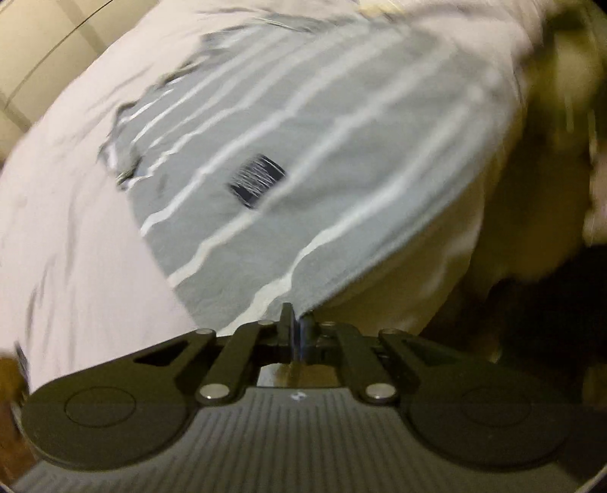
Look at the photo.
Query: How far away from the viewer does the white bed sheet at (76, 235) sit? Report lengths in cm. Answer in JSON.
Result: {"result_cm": 32.8}
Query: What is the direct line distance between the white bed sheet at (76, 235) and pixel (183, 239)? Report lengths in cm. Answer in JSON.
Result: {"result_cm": 23.9}
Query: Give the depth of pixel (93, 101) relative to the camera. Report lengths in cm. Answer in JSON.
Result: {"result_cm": 52.5}
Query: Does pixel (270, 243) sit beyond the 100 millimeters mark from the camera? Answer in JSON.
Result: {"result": true}
